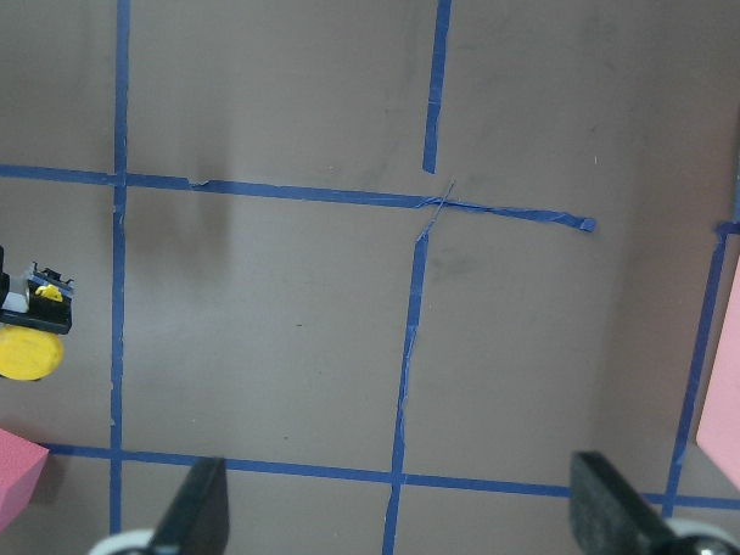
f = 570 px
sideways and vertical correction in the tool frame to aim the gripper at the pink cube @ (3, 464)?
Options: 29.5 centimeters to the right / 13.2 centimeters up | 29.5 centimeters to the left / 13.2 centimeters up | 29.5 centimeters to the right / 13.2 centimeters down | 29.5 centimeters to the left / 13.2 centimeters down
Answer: 29.5 centimeters to the left / 13.2 centimeters down
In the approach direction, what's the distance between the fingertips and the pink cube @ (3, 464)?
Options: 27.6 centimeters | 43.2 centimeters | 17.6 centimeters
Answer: 27.6 centimeters
